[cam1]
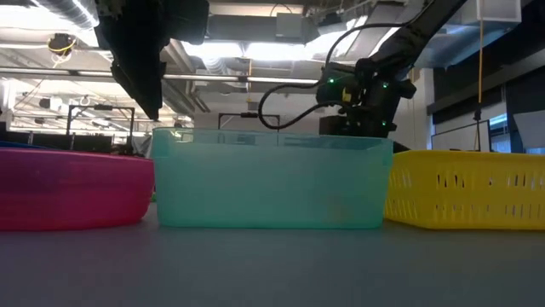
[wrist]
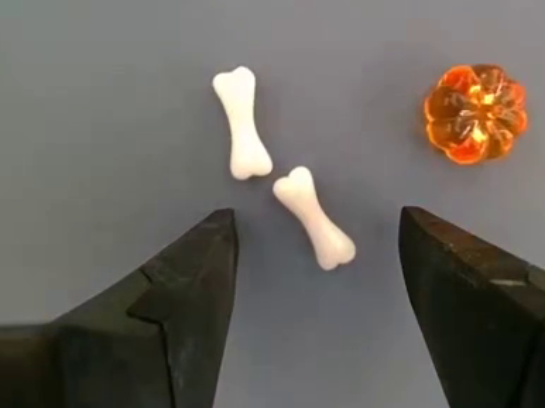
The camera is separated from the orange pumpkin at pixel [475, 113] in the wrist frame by 106 mm.
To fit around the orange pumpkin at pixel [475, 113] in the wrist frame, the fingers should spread 24 mm.
